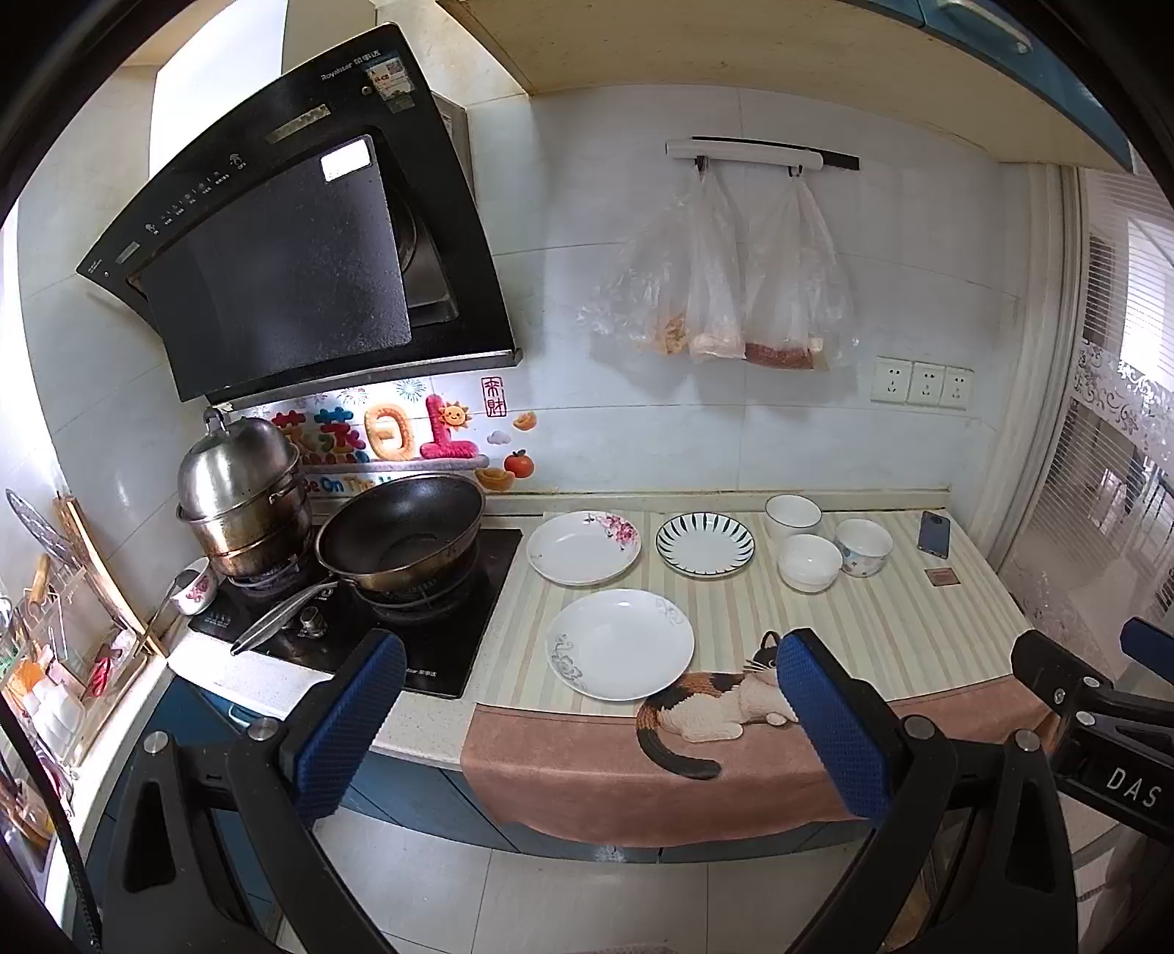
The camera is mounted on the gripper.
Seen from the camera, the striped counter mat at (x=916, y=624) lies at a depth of 57.8cm.
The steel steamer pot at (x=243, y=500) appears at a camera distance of 63.3cm.
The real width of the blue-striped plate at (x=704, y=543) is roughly 18.3cm.
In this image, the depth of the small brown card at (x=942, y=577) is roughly 65.1cm.
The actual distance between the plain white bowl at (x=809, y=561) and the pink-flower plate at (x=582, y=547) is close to 41.3cm.
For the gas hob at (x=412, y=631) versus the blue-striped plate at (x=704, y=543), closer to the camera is the gas hob.
